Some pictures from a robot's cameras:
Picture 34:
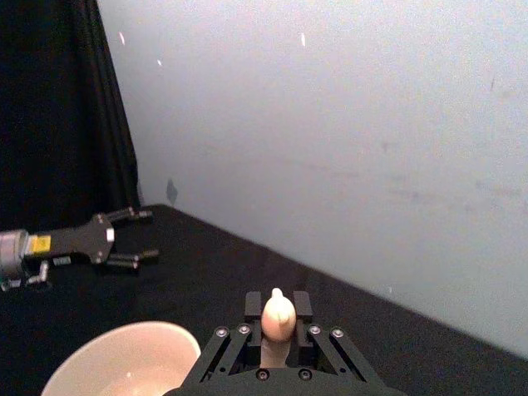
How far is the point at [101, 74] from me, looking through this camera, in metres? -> Approximately 0.927 m.
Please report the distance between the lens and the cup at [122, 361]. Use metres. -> I'd say 0.331 m.
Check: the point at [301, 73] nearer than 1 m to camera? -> Yep
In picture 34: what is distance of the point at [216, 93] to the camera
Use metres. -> Estimated at 0.634 m.
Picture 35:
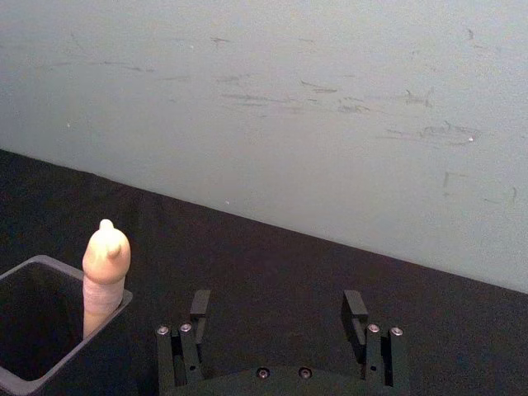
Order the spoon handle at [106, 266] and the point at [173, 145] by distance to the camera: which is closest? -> That's the spoon handle at [106, 266].
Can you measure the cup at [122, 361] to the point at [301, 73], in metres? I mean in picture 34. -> Roughly 0.425 m in a straight line.
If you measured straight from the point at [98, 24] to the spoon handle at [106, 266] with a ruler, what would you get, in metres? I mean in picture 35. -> They're about 0.411 m apart.
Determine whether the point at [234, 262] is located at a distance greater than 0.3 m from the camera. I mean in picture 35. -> Yep
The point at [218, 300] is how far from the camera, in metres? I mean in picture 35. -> Estimated at 0.319 m.
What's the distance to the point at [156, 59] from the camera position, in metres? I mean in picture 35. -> Close to 0.405 m.
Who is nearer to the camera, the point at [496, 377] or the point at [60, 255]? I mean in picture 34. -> It looks like the point at [496, 377] is nearer.
